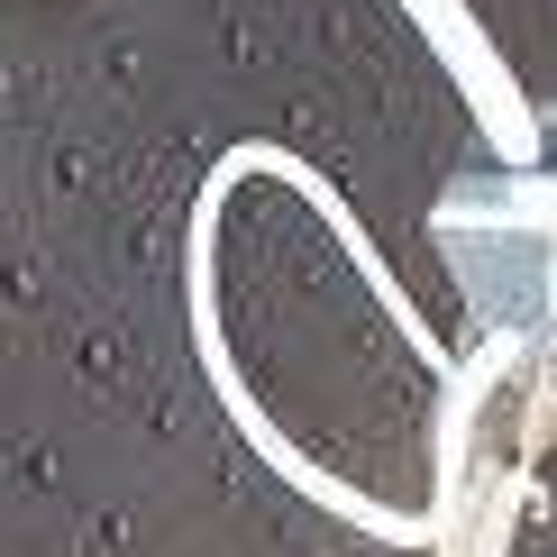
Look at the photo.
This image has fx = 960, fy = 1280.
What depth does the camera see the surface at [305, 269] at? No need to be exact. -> 29 centimetres
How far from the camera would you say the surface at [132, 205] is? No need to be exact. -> 25 centimetres
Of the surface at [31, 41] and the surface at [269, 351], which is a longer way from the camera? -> The surface at [269, 351]
